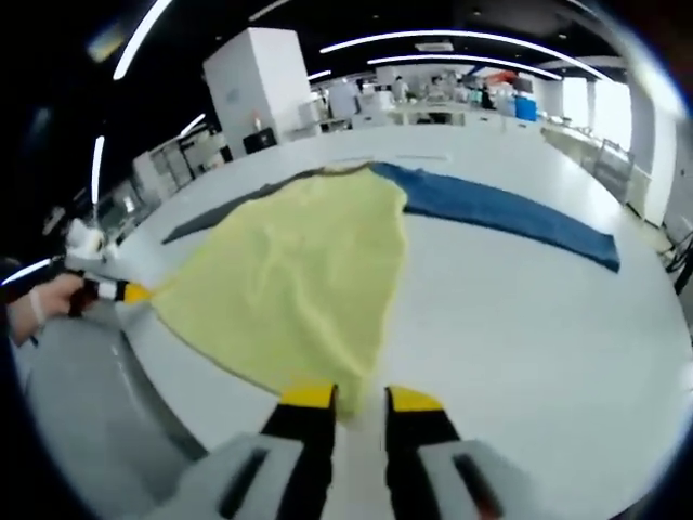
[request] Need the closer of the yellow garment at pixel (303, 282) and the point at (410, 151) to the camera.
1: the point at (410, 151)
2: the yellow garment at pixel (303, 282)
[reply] 2
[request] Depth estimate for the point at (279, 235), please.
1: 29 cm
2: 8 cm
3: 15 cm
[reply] 1
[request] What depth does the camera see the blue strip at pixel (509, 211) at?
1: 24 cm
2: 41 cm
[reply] 1
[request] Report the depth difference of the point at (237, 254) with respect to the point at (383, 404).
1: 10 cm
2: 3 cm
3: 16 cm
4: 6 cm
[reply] 3
